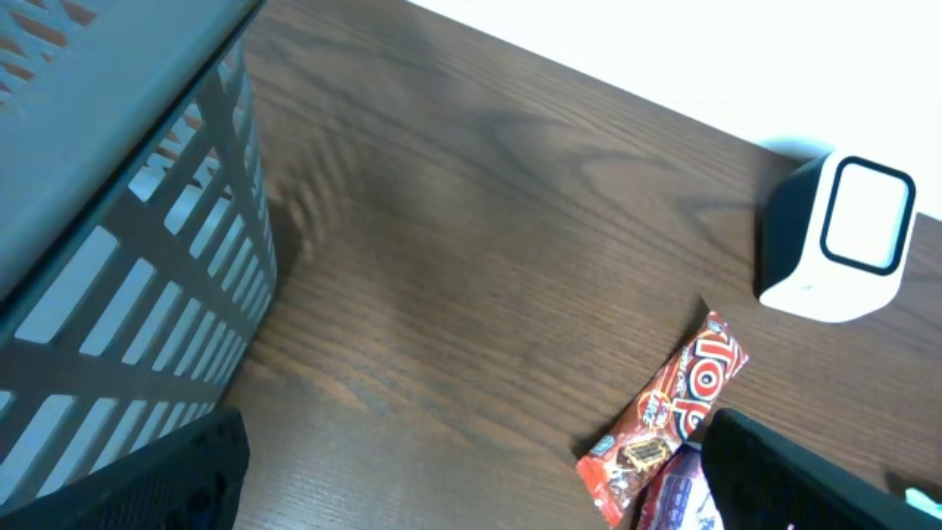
The arm brings its fingertips to the orange-red candy bar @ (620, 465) by translating the gripper 10.1cm right, 19.5cm down and 16.2cm forward.
